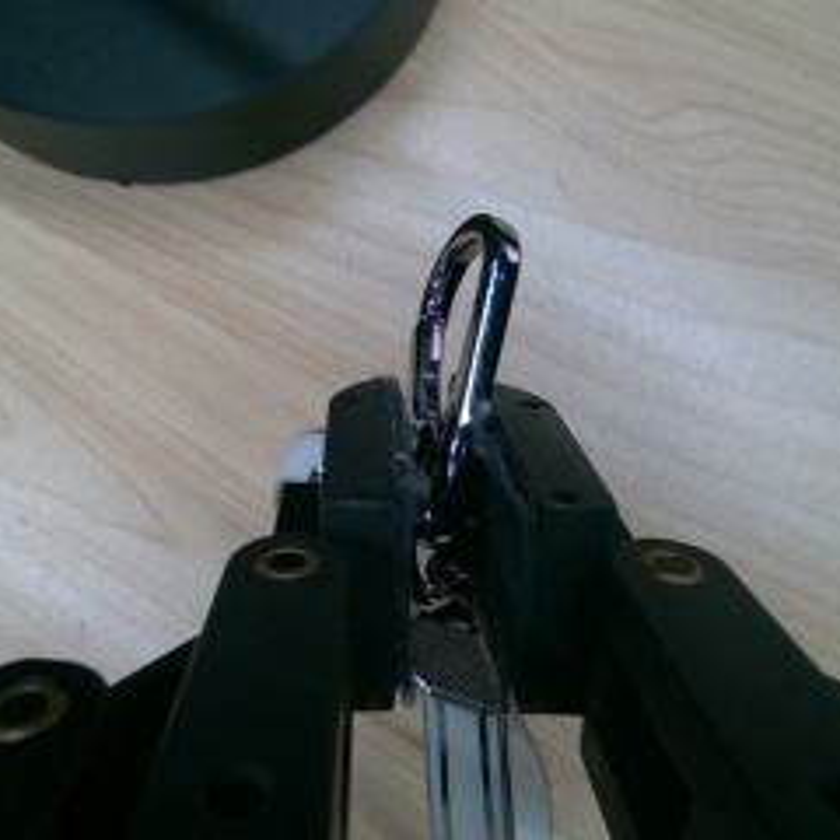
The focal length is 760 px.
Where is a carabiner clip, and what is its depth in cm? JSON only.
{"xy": [484, 236], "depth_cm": 9.8}
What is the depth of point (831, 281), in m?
0.184
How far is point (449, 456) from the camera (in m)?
0.098
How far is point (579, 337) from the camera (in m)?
0.183
